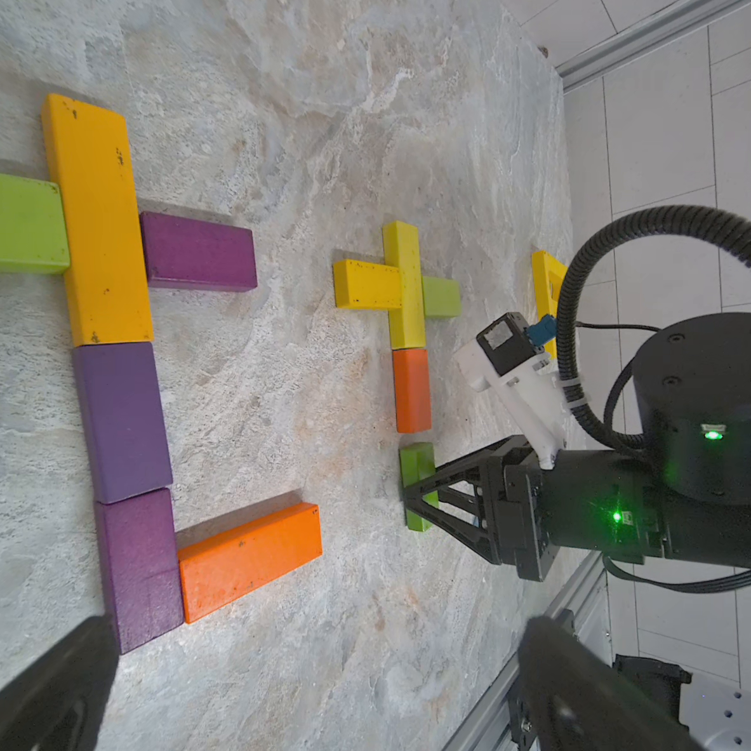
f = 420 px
Give the end-effector-frame move to the yellow-orange block at column 86, row 130, all three parts. Measure in cm. Digits only. Positive means right and up and forward.
[-9.2, 9.8, 13.0]
Is the gripper going to be short of the foot block at column 246, row 556 even after moving 20 centimetres in the direction it points?
No.
In which direction and by how much should the end effector translate sideways to align with the foot block at column 246, row 556 (cm)? Digits only. Use signs: + is right.
-3.7
